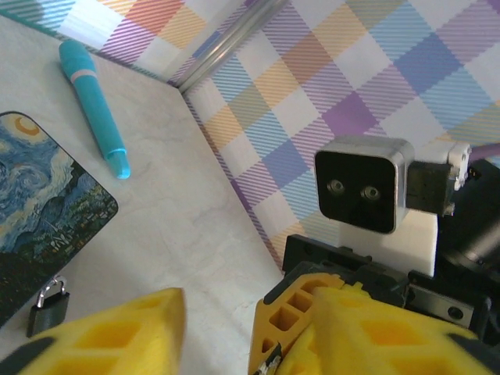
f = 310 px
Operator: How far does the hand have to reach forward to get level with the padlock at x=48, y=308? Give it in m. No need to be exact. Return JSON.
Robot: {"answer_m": 0.11}
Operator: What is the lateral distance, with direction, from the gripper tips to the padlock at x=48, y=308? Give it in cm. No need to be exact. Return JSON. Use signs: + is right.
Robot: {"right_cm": -16}
